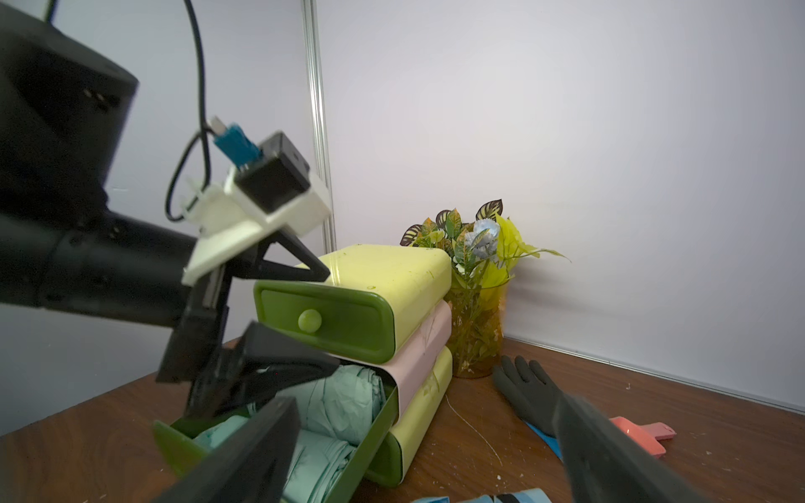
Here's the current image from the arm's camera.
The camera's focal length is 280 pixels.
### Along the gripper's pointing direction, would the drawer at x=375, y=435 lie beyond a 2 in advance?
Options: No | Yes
Yes

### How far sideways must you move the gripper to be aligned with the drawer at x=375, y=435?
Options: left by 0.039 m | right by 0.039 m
left by 0.039 m

